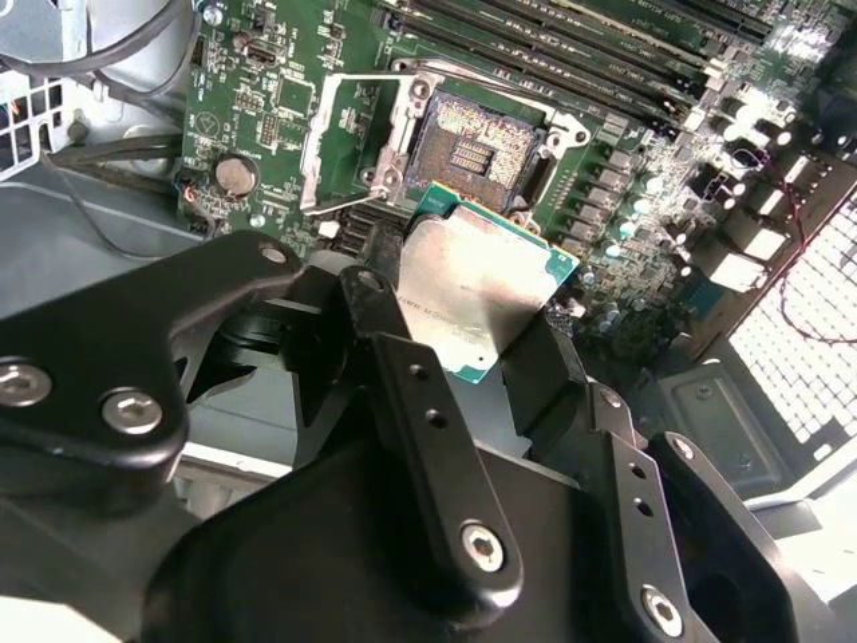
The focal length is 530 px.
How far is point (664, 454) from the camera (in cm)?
10.8
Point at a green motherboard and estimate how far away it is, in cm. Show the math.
Position in the image: (599, 121)
Opposite edges: (177, 180), (763, 180)
Apparent size = 763 − 177 = 586 px
Physical size ≈ 30.0 cm
Depth = focal length × physical size / apparent size = 530 × 30.0 / 586 = 27.1 cm
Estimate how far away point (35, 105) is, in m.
0.250
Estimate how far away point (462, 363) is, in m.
0.160
